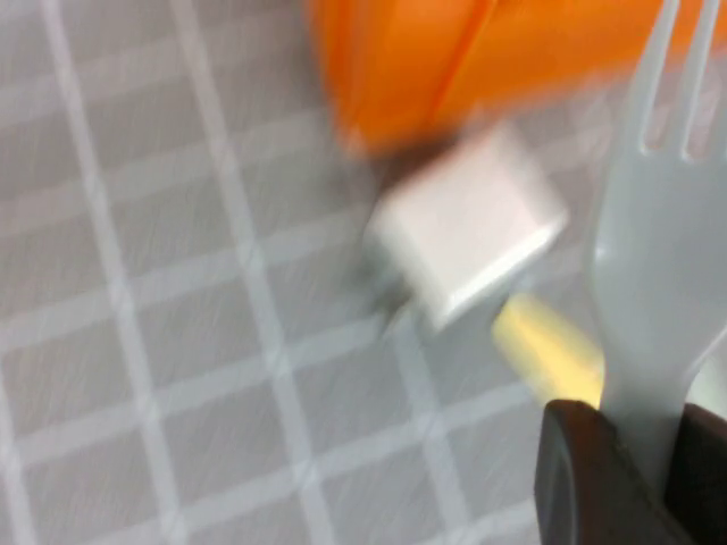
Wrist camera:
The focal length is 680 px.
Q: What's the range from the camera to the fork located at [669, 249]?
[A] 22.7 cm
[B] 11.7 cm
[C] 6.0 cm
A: [B] 11.7 cm
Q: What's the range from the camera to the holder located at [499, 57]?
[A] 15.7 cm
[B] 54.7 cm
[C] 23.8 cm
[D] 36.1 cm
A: [C] 23.8 cm
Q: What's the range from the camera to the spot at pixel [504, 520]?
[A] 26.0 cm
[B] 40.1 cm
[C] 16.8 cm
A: [A] 26.0 cm
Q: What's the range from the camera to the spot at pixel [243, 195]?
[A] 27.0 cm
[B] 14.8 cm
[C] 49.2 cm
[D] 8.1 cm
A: [A] 27.0 cm
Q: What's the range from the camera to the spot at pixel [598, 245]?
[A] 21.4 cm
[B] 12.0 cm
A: [B] 12.0 cm
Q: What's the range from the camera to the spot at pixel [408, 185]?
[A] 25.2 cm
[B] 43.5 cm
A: [A] 25.2 cm
